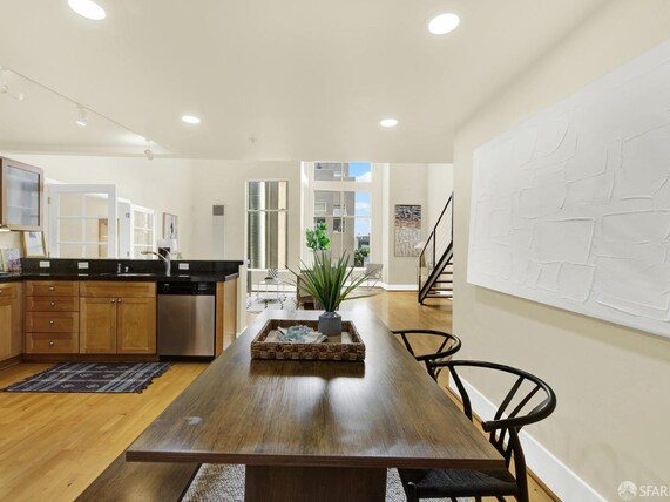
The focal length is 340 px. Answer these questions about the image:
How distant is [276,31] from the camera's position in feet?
5.70

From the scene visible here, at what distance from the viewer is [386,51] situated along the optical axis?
1913mm

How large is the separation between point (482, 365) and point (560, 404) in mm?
730

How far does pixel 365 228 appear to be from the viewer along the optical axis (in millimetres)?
10963

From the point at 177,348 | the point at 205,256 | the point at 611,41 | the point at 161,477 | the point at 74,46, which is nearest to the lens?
the point at 161,477

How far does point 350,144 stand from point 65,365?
382 centimetres

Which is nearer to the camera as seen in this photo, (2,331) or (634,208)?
(634,208)

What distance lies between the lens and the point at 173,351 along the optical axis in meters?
3.63

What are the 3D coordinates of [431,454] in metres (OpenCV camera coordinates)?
(0.21, 0.44, 0.75)

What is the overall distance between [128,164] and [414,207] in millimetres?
7289

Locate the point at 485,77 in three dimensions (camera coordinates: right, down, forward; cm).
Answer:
(95, -110, 220)

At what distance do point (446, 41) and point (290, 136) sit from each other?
75.2 inches

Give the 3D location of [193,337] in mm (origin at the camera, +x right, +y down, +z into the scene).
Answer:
(-1544, 933, 3632)

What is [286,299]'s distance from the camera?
8286 millimetres

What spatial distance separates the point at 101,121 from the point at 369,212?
8424 millimetres

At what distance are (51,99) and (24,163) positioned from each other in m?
1.50

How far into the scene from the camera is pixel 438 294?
8163 mm

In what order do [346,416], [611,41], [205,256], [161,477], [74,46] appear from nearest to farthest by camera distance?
[346,416]
[161,477]
[611,41]
[74,46]
[205,256]

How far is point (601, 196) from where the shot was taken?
4.93 ft

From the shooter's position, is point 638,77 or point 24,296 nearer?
point 638,77

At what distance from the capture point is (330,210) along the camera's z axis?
1088cm

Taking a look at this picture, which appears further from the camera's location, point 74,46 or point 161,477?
point 74,46

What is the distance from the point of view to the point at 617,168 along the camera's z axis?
1.42 metres
